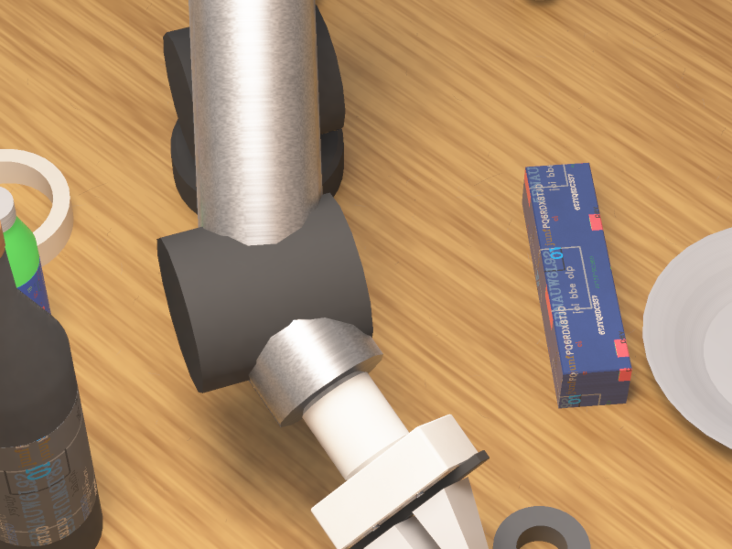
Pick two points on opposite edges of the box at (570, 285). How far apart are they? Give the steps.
True span ≈ 5.2 cm
Endpoints: (538, 291), (612, 278)
Apparent span = √((612 − 538)² + (291 − 278)²) = 75 px
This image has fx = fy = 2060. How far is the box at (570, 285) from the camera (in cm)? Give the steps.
Distance from the camera = focal length × true span ÷ apparent span = 2060 × 5.2 ÷ 75 = 142.8 cm
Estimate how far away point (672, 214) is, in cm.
146.1
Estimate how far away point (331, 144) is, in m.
1.455
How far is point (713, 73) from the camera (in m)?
1.546
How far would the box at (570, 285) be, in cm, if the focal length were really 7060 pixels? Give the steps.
Distance from the camera = focal length × true span ÷ apparent span = 7060 × 5.2 ÷ 75 = 489.5 cm
